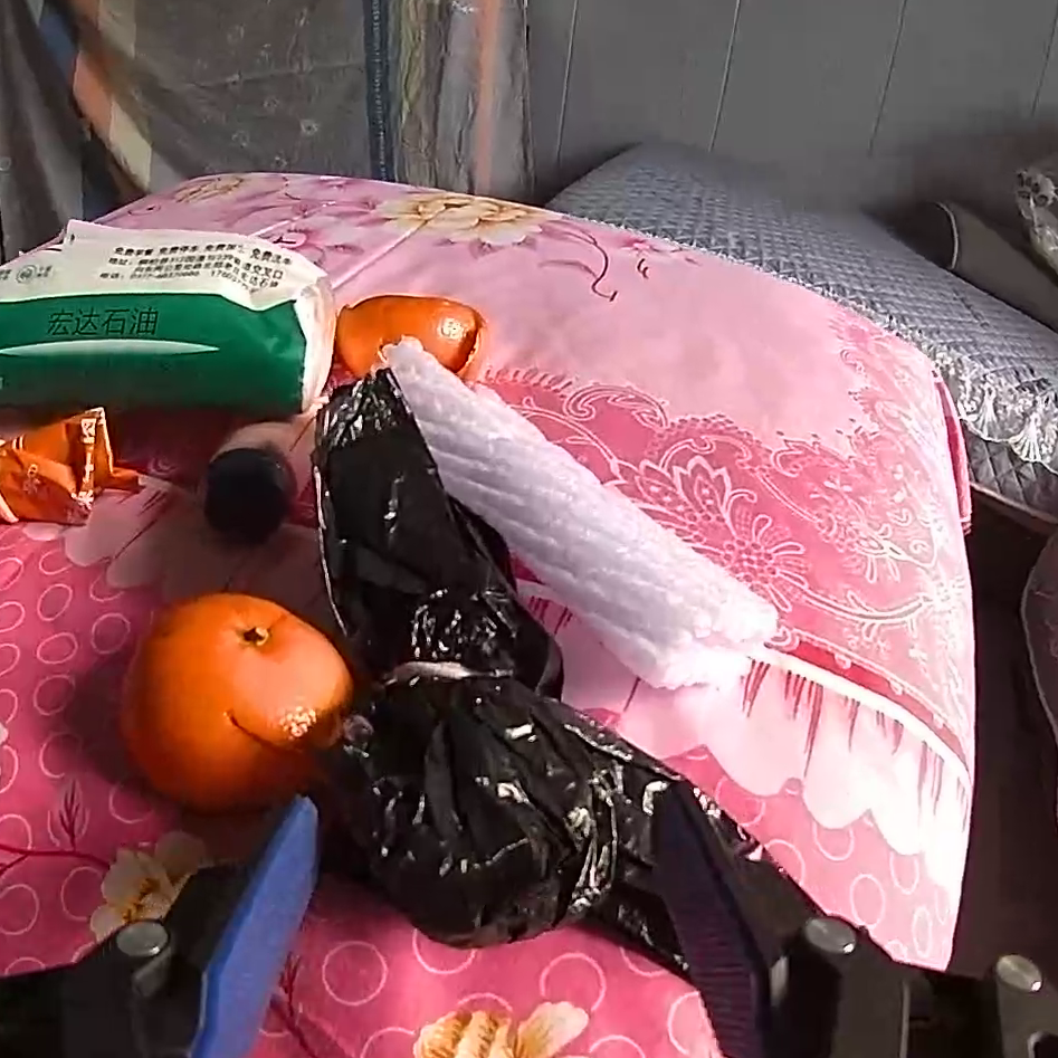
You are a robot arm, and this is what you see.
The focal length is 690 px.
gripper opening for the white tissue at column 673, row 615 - 31 mm
